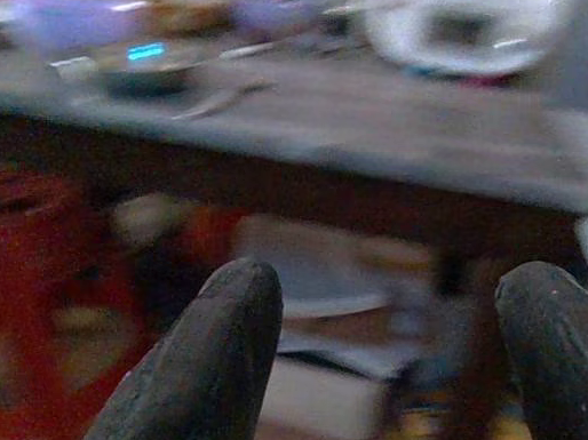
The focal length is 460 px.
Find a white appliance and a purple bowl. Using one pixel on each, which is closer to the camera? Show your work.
White appliance: at (490, 32), depth ~ 69.1 cm
Purple bowl: at (271, 16), depth ~ 84.5 cm
Depths: 69.1 < 84.5
Answer: white appliance
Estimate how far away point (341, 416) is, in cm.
92.2
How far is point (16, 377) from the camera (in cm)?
79.3
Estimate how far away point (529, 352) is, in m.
0.084
